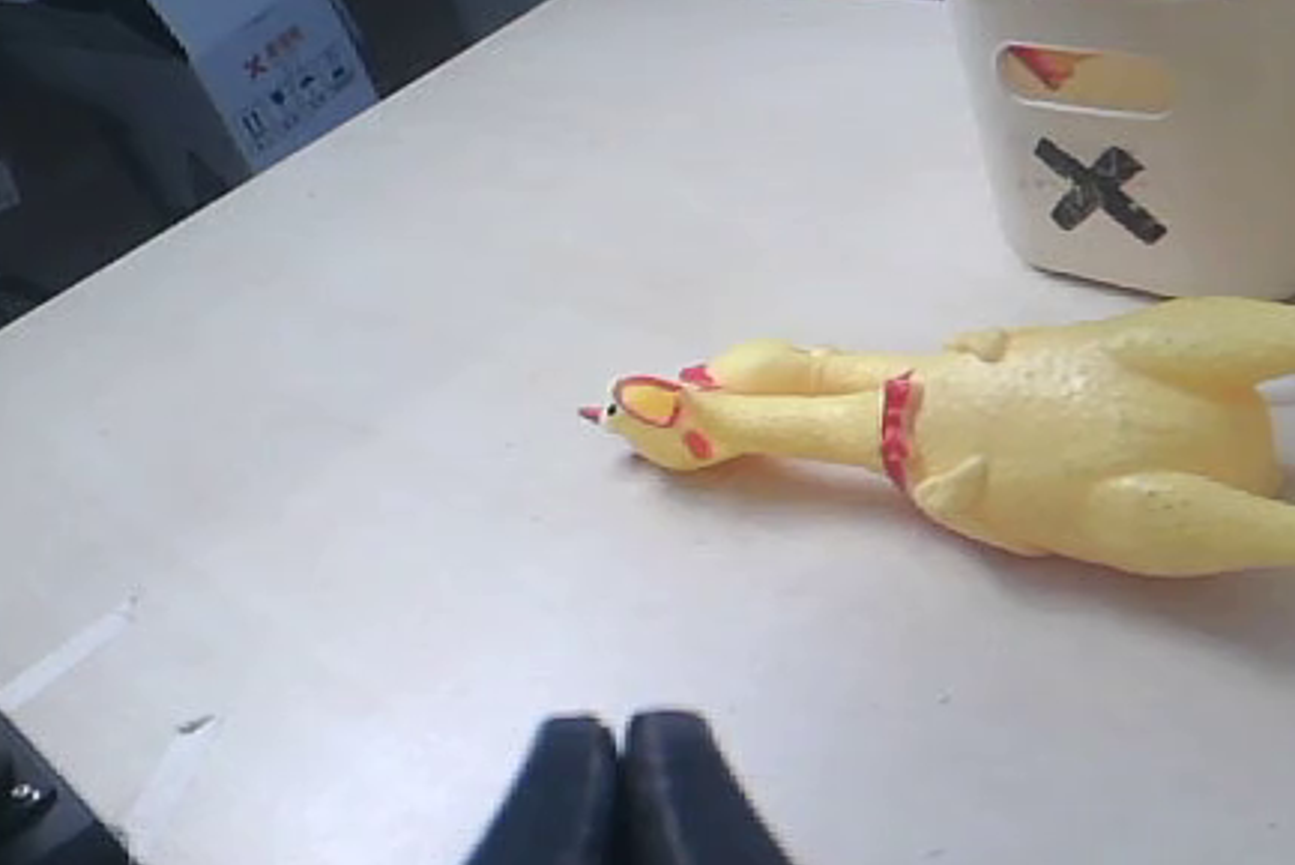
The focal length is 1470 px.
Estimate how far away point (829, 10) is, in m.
1.018
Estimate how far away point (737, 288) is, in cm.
75.5
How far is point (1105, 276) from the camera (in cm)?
65.0
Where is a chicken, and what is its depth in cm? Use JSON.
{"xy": [1114, 441], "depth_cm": 47.5}
